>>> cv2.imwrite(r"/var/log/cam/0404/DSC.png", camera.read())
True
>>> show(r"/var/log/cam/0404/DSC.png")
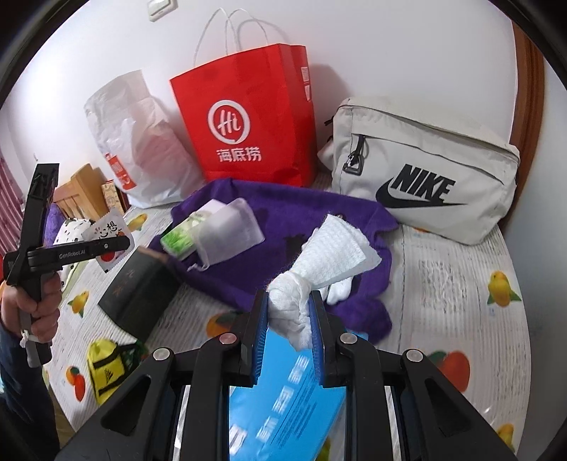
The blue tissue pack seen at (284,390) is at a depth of 14.2 cm.
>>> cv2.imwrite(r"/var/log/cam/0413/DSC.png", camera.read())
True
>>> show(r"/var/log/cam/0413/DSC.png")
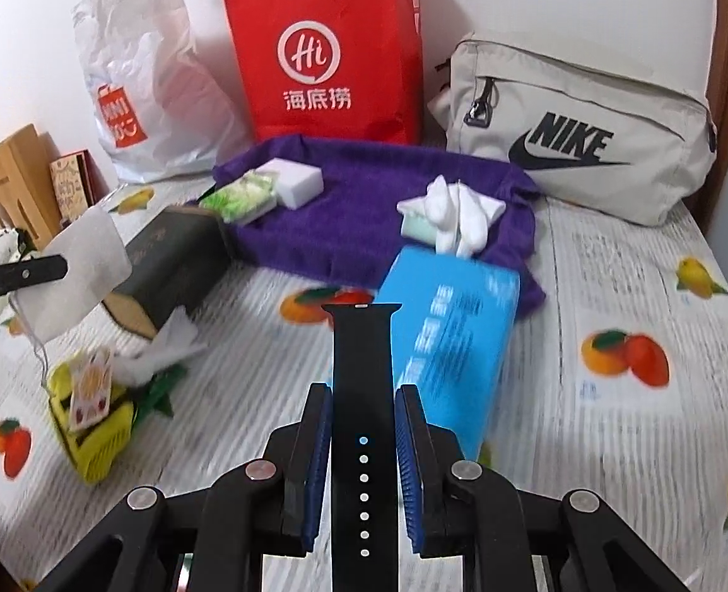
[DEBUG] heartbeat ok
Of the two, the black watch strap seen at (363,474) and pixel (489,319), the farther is pixel (489,319).
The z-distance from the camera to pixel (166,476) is 22.0 cm.
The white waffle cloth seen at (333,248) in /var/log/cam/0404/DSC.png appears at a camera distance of 12.4 cm.
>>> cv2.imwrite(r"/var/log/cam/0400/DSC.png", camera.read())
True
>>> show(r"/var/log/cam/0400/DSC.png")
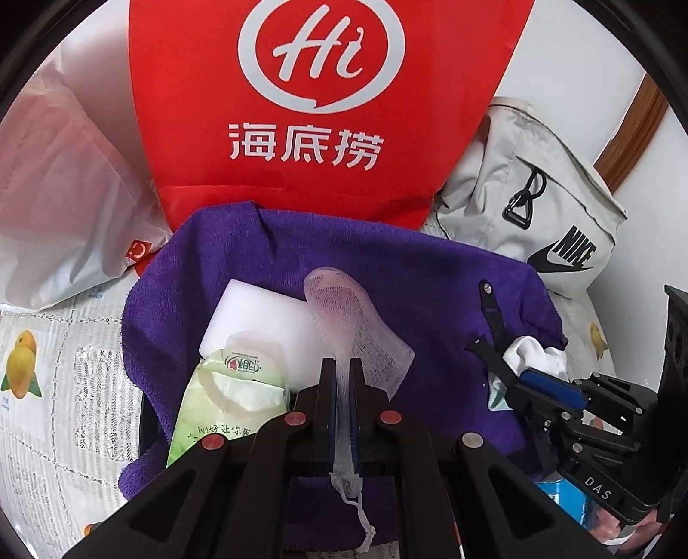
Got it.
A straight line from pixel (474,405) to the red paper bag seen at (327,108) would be 23.0 cm long.
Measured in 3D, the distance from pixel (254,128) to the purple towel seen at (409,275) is 16.5 cm.
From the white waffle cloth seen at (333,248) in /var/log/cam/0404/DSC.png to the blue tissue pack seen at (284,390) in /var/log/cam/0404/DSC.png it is 11.8 cm.
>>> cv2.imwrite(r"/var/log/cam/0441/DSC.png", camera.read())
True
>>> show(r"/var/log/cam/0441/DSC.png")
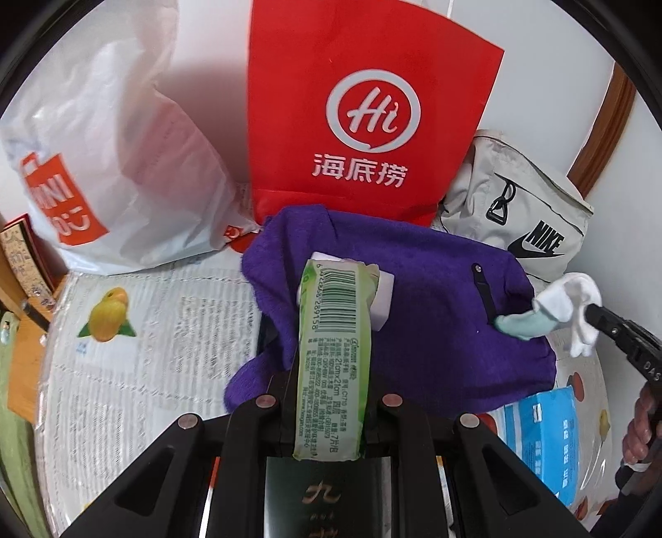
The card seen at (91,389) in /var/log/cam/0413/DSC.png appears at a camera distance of 23.0 cm.
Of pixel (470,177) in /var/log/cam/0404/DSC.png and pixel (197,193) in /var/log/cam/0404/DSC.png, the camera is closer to pixel (470,177) in /var/log/cam/0404/DSC.png.
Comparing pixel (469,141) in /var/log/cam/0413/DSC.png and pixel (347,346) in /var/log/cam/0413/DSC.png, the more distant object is pixel (469,141) in /var/log/cam/0413/DSC.png.
